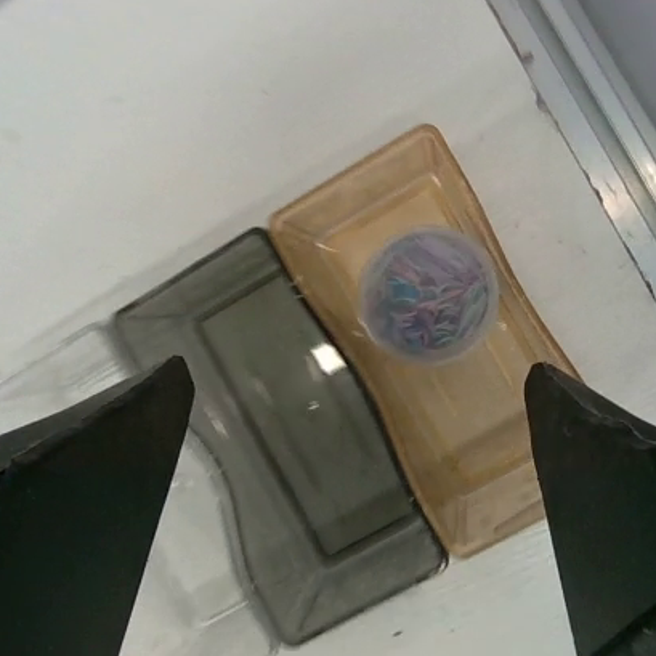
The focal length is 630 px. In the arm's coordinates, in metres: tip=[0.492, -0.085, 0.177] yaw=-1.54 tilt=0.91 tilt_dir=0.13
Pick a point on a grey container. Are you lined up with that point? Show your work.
Grey container: at (336, 534)
Going straight down, the gripper lands at: (405, 350)
Error right in the picture ≈ -0.040 m
Error up in the picture ≈ -0.098 m
Picture right, in the arm's axes = (cos(yaw), sin(yaw)) = (cos(-1.54), sin(-1.54)) = (0.031, -1.000)
Picture up, in the arm's axes = (-sin(yaw), cos(yaw)) = (1.000, 0.031)
Move = error right · picture right + error up · picture up = -0.040 · (0.031, -1.000) + (-0.098) · (1.000, 0.031) = (-0.099, 0.037) m
Goal = tip + move = (0.492, -0.085) + (-0.099, 0.037) = (0.393, -0.048) m
Length of the move = √((-0.099)² + 0.037²) = 0.106 m
Lined up (within 0.02 m)? 0.106 ≥ 0.02, so no
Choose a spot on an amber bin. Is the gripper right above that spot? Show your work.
Amber bin: at (453, 414)
Going straight down, the gripper lands at: (405, 350)
Error right in the picture ≈ 0.020 m
Error up in the picture ≈ -0.035 m
Picture right, in the arm's axes = (cos(yaw), sin(yaw)) = (cos(-1.54), sin(-1.54)) = (0.031, -1.000)
Picture up, in the arm's axes = (-sin(yaw), cos(yaw)) = (1.000, 0.031)
Move = error right · picture right + error up · picture up = 0.020 · (0.031, -1.000) + (-0.035) · (1.000, 0.031) = (-0.034, -0.021) m
Goal = tip + move = (0.492, -0.085) + (-0.034, -0.021) = (0.458, -0.106) m
Length of the move = √((-0.034)² + (-0.021)²) = 0.040 m
Lined up (within 0.02 m)? 0.040 ≥ 0.02, so no
